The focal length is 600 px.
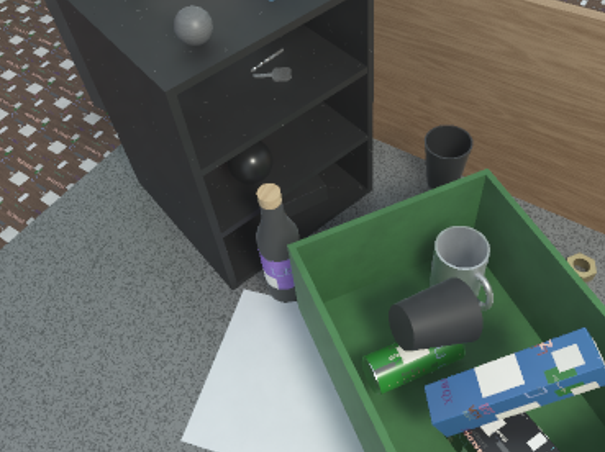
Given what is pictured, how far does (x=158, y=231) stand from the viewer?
1.035 metres

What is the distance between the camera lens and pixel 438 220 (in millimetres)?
873

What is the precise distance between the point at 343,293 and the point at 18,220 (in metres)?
1.619

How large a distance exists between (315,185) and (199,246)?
0.704 ft

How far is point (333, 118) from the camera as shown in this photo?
3.141ft

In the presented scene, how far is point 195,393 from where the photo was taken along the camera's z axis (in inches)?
33.88

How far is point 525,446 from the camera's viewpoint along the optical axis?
715mm

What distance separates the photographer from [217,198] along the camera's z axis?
87.9 centimetres

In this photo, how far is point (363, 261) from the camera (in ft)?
2.877

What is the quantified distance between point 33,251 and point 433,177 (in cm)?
69.1

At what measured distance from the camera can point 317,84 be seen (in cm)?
81.0

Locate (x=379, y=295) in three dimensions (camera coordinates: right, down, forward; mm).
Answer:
(116, 105, 924)

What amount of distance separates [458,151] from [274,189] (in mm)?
394

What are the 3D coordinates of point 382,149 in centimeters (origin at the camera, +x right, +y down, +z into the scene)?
(14.7, -14.0, 110.4)

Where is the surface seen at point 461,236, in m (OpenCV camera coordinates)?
(0.229, 0.015, 0.878)

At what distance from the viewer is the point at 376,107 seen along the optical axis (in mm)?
1280
